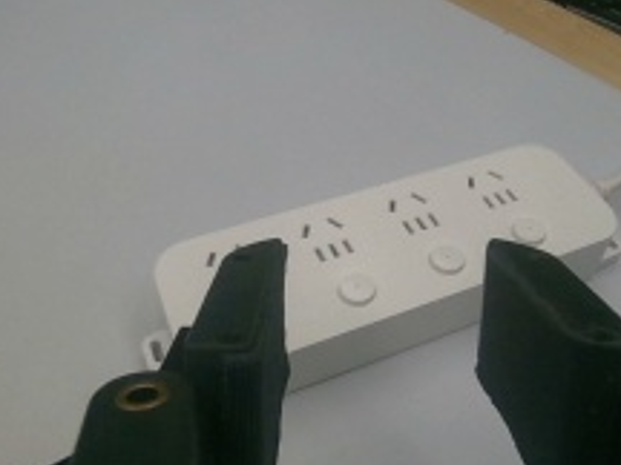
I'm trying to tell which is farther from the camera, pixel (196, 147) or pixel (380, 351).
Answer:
pixel (196, 147)
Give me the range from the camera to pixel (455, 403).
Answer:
approximately 10.0 inches
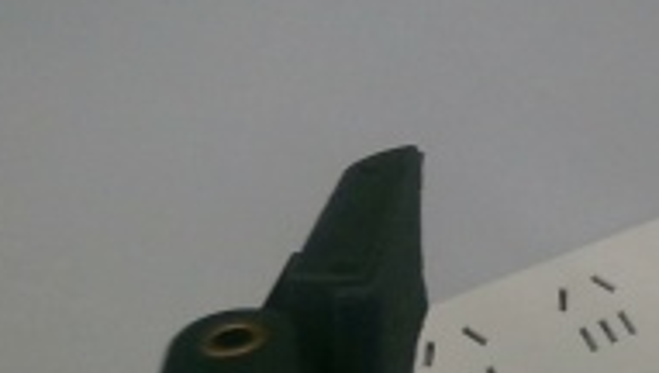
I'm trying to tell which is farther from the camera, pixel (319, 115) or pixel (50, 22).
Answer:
pixel (50, 22)
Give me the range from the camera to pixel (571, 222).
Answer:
approximately 10.5 inches
